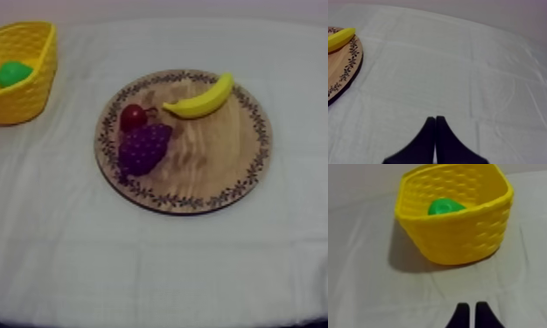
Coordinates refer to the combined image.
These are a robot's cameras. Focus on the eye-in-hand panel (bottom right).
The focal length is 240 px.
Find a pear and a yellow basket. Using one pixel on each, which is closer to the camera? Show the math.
Pear: at (445, 206), depth ≈ 45.3 cm
Yellow basket: at (459, 234), depth ≈ 35.3 cm
Depths: 35.3 < 45.3
Answer: yellow basket
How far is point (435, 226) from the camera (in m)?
0.336
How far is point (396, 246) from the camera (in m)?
0.475
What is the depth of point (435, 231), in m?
0.343
